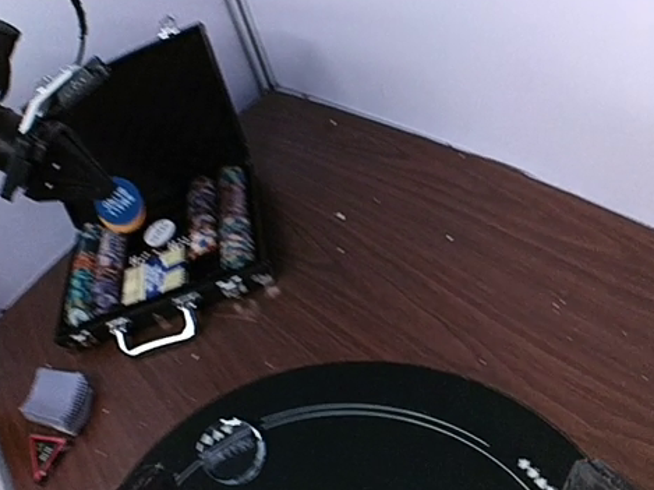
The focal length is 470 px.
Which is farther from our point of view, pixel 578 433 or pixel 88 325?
pixel 88 325

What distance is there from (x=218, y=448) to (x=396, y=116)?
0.508 metres

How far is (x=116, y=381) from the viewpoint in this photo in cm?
49.4

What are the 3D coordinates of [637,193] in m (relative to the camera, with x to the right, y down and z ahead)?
(0.334, -0.056, 0.433)

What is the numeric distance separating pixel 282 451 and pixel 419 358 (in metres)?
0.150

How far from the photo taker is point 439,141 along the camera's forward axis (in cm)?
62.7

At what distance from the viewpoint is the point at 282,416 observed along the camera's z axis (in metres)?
0.415

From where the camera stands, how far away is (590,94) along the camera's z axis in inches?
16.16

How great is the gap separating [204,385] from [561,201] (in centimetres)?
44.0

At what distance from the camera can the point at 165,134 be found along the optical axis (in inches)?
24.92

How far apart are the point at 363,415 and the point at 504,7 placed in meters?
0.423

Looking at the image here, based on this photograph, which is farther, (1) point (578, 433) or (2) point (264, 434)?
(2) point (264, 434)

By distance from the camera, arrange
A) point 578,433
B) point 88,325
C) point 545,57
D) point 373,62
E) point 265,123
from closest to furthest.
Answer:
point 578,433 < point 545,57 < point 88,325 < point 373,62 < point 265,123

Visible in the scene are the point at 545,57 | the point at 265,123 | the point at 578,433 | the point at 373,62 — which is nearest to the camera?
the point at 578,433

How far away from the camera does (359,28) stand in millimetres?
613

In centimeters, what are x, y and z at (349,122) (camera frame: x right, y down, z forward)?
(3.3, -18.8, 71.1)

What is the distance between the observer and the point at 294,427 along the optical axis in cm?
40.3

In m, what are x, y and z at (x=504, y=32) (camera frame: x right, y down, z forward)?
(0.186, -0.227, 0.446)

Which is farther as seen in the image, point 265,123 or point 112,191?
point 265,123

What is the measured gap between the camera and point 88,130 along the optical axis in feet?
2.012

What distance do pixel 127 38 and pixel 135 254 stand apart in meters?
0.370

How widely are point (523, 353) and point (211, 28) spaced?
0.737 meters

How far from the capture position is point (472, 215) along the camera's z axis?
517mm
